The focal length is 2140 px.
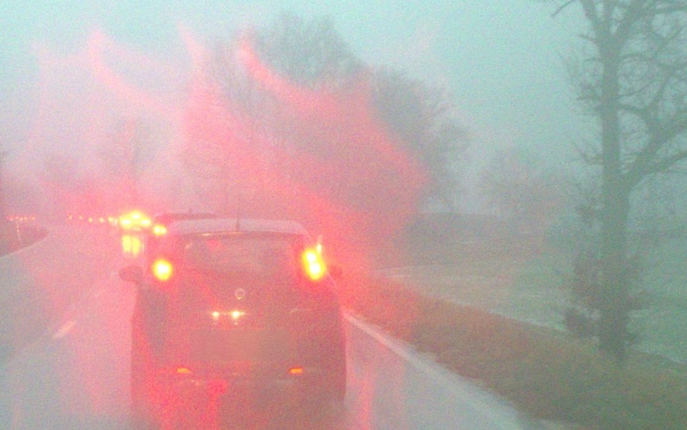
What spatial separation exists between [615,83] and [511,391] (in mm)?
14178

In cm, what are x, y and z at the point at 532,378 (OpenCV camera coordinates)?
(161, 137, 1828)

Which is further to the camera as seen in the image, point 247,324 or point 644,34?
point 644,34

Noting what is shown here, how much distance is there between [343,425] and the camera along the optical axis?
15376 mm

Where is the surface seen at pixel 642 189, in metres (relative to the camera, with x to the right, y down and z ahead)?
(4.45, -0.37, 32.13)

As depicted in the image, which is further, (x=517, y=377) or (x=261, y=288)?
(x=517, y=377)

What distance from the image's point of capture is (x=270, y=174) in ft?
51.1

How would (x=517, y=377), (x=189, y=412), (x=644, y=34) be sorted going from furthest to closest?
(x=644, y=34) → (x=517, y=377) → (x=189, y=412)

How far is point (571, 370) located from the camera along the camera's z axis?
776 inches

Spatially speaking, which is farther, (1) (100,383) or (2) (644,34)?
(2) (644,34)

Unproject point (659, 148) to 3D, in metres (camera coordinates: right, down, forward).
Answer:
(4.71, -0.99, 32.30)

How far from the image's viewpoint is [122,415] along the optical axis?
15332 mm

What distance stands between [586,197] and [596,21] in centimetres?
272

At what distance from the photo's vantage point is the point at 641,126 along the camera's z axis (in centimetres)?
3188

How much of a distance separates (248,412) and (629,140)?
57.4 feet

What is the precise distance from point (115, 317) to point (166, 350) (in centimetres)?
45

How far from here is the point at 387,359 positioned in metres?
15.5

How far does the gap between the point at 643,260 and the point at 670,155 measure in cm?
161

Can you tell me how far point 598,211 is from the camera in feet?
108

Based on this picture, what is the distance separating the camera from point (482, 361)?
2083cm

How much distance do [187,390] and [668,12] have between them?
55.3ft

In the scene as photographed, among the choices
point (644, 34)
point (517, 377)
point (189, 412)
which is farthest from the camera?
point (644, 34)

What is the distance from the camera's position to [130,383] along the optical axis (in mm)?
15361
